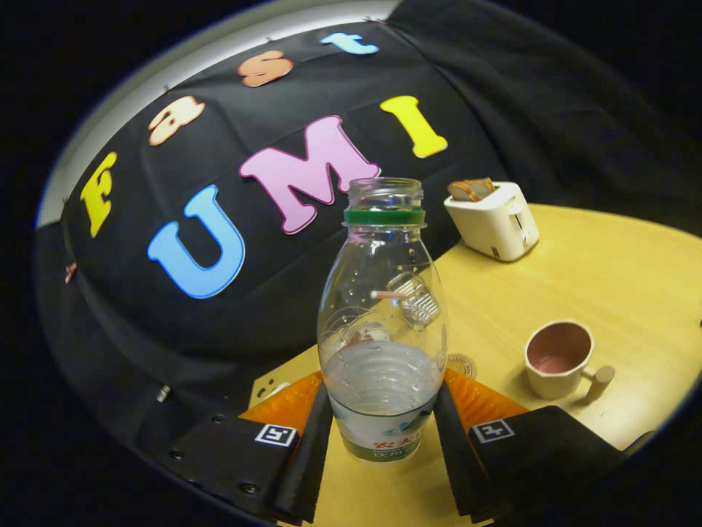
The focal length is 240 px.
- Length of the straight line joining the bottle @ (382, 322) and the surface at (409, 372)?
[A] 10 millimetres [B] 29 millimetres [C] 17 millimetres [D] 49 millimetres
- B
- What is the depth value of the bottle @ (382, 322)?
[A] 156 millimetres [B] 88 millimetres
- B
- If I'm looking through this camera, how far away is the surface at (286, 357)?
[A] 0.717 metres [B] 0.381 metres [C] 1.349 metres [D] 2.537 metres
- A
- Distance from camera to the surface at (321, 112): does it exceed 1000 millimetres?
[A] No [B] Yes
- A
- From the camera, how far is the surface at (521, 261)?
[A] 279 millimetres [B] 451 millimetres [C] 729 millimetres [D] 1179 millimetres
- B
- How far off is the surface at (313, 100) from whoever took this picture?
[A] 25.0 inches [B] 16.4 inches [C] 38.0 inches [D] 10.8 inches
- A
